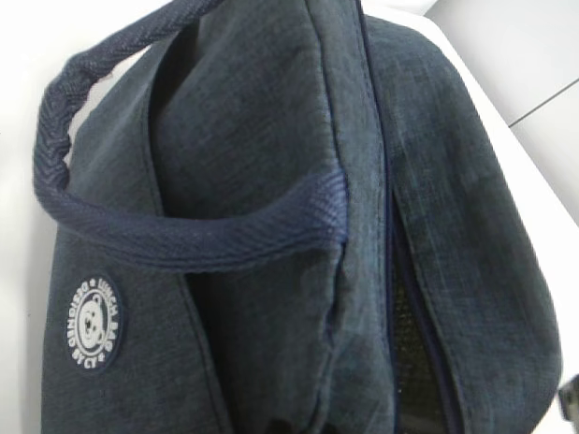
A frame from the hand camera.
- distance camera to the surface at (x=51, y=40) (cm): 36.8
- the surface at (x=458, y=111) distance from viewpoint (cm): 18.1
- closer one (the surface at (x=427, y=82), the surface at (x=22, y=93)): surface at (x=427, y=82)
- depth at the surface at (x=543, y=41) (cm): 67.8
